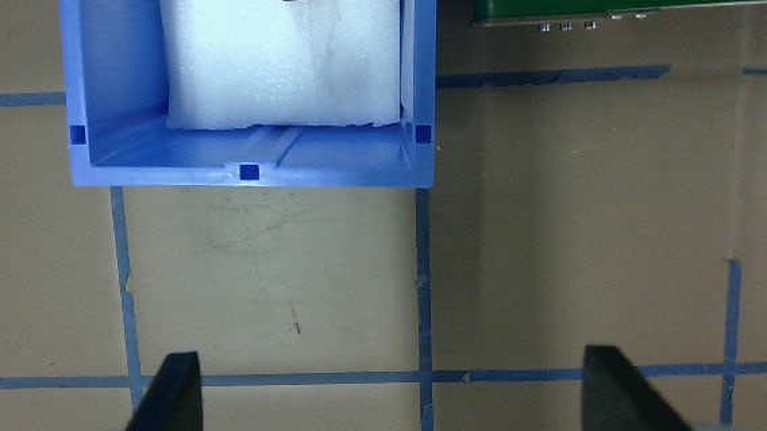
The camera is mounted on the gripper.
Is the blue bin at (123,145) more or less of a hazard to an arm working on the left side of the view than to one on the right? More.
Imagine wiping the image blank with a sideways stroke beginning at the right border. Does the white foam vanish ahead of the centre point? No.
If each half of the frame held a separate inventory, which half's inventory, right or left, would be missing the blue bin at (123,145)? Right.
